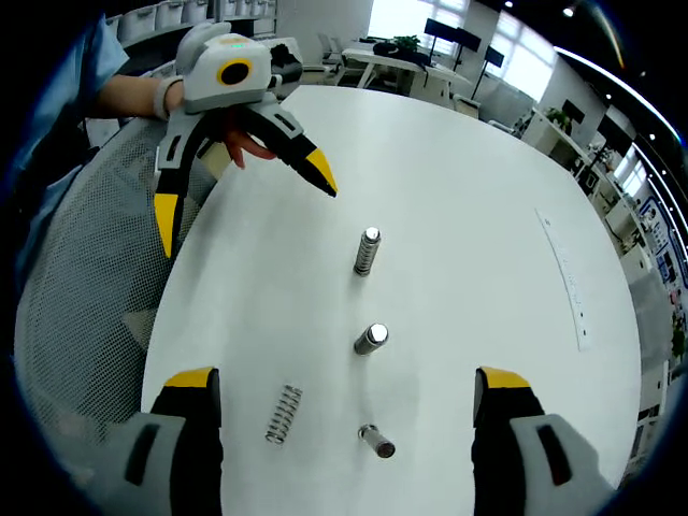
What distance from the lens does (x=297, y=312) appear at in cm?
20.0

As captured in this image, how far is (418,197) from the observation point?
0.970 ft

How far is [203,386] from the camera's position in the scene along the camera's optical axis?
7.6cm

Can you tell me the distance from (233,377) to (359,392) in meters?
0.11

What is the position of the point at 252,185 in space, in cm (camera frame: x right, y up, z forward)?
(-13.2, 11.0, 27.7)

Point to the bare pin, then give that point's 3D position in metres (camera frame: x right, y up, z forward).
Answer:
(376, 441), at (0.018, -0.111, 0.111)

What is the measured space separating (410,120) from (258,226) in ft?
1.42

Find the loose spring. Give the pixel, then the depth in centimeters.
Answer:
[282, 413], 15.1 centimeters

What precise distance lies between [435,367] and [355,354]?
0.255ft

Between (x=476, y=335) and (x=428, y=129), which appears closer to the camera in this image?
(x=476, y=335)

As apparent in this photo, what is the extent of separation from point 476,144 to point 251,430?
0.66m

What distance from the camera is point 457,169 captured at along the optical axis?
35.2cm

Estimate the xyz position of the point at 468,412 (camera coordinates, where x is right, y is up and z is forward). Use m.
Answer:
(0.115, -0.142, 0.162)

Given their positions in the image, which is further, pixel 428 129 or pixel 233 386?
pixel 428 129

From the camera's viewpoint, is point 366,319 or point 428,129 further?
point 428,129

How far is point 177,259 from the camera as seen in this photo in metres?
0.21

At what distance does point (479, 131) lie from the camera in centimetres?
49.7

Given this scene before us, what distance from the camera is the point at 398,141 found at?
374mm

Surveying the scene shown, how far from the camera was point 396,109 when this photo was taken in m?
0.47
